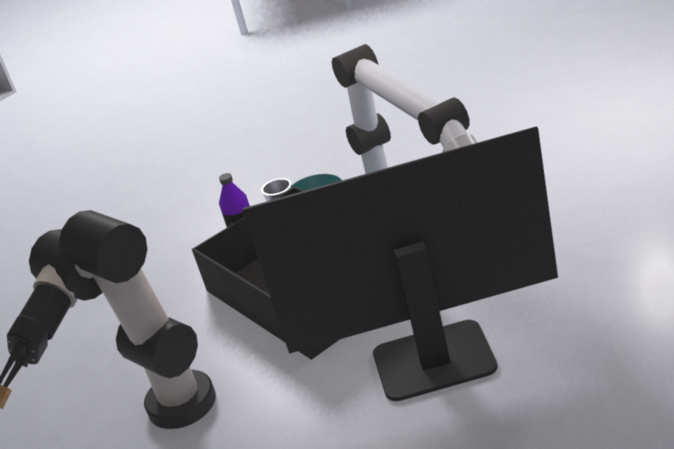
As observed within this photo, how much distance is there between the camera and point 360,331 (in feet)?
6.35

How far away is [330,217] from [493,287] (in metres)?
0.36

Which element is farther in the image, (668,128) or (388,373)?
(668,128)

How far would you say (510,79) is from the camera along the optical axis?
292.4 centimetres

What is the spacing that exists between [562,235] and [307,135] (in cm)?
92.2

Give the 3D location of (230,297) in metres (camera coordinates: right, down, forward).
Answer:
(-0.234, 0.160, 2.274)

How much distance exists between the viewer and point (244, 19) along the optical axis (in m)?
3.80

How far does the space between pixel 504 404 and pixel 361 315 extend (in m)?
0.30

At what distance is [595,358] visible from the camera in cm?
191.2

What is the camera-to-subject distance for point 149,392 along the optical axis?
6.766 ft

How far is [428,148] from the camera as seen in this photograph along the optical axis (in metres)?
2.70

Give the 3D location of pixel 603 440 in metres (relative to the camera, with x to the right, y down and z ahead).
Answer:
(0.449, 0.365, 1.742)

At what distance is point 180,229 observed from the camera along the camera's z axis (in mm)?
2637

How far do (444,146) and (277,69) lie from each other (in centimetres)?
134.3

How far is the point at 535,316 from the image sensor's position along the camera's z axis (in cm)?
204.7

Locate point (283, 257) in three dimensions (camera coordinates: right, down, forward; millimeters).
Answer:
(-94, 59, 1824)

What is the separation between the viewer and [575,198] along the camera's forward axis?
7.738 feet

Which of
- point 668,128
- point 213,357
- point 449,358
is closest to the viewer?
point 449,358

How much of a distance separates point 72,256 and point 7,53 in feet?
8.26

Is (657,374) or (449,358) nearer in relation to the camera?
(657,374)

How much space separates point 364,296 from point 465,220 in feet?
0.76

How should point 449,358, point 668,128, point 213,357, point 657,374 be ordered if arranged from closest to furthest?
point 657,374
point 449,358
point 213,357
point 668,128

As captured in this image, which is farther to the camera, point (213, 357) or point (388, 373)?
point (213, 357)
